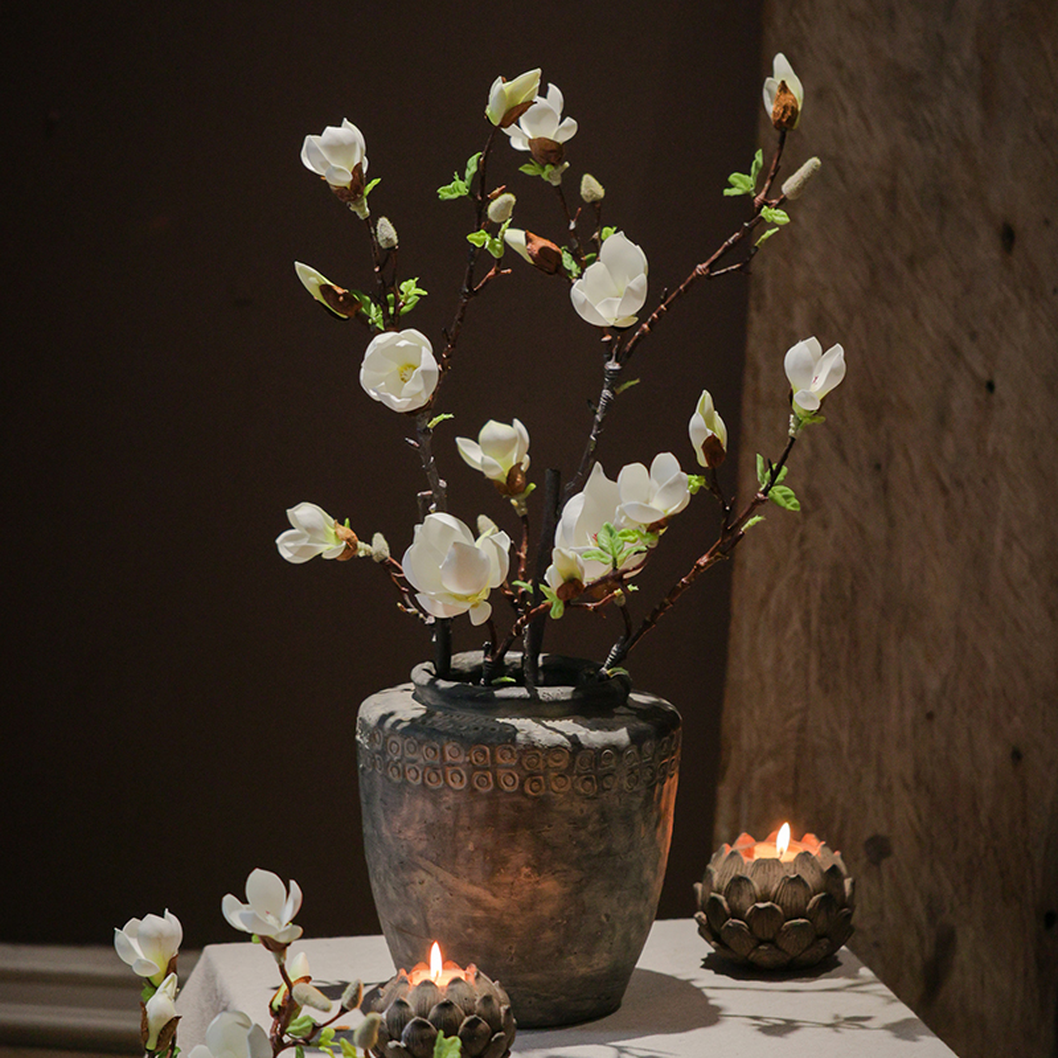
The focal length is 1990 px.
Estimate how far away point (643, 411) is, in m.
1.795
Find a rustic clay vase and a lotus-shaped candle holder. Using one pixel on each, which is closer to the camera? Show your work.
Rustic clay vase: at (521, 828), depth ≈ 137.4 cm
Lotus-shaped candle holder: at (775, 902), depth ≈ 151.4 cm
Compare the depths: 137.4 < 151.4
Closer: rustic clay vase
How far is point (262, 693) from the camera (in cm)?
181.1
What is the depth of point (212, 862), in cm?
181.9
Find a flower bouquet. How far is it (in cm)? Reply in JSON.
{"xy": [615, 308], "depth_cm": 135.5}
